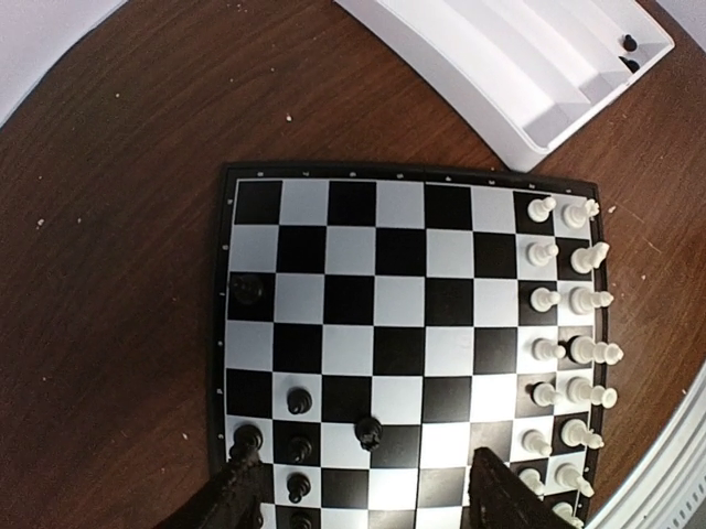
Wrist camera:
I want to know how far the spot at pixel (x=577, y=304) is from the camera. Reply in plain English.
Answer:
Along the camera's viewing axis, the spot at pixel (x=577, y=304) is 22.7cm out.
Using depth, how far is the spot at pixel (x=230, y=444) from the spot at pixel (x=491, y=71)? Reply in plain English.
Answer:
The straight-line distance between the spot at pixel (x=230, y=444) and the spot at pixel (x=491, y=71) is 35.1cm.
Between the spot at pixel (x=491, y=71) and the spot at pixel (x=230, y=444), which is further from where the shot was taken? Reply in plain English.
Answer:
Of the spot at pixel (x=230, y=444) and the spot at pixel (x=491, y=71), the one with the larger depth is the spot at pixel (x=491, y=71).
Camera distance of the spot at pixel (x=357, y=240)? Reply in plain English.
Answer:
The spot at pixel (x=357, y=240) appears at a camera distance of 23.7cm.
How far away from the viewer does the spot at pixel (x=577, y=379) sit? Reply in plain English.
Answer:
The distance between the camera and the spot at pixel (x=577, y=379) comes out to 22.3cm.
